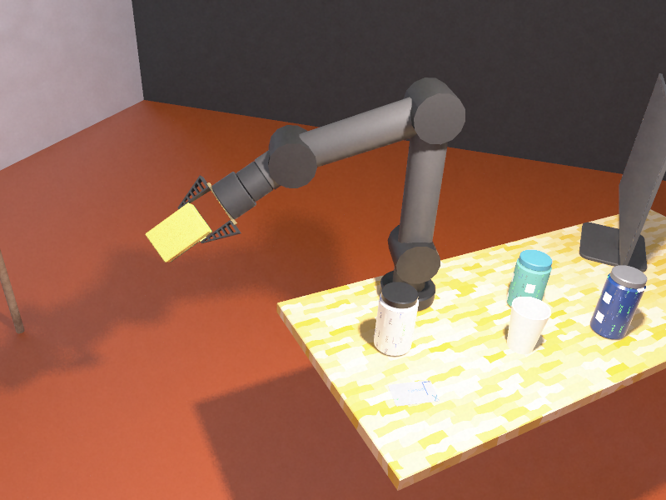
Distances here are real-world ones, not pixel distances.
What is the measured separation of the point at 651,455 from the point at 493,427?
109.6 cm

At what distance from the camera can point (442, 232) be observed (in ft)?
9.48

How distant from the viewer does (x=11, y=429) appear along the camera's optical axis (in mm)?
1699

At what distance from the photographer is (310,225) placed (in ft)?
9.44

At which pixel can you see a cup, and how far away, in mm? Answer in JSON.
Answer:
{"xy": [525, 327], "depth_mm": 1121}

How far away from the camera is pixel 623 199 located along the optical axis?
1.58 meters

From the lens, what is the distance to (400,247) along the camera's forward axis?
3.969 ft

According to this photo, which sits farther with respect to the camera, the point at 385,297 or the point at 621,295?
the point at 621,295

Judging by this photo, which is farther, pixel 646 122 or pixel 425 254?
pixel 646 122

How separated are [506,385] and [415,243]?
338 millimetres

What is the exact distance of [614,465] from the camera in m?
1.72

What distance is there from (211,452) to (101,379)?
505 millimetres

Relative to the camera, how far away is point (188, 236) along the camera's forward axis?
115.1 cm

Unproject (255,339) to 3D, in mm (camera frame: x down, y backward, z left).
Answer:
(338, -2109, 294)

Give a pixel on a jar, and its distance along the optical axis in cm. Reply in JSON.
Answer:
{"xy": [395, 318], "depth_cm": 108.2}

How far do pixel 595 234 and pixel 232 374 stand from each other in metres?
1.25

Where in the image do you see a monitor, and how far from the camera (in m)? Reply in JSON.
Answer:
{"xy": [633, 192], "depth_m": 1.432}

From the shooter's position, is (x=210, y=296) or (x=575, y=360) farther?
(x=210, y=296)

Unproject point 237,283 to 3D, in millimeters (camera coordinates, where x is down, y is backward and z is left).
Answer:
(145, -2406, 411)

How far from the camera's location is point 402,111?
3.488 feet

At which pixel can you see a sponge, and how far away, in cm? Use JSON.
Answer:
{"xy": [178, 232], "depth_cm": 115.1}
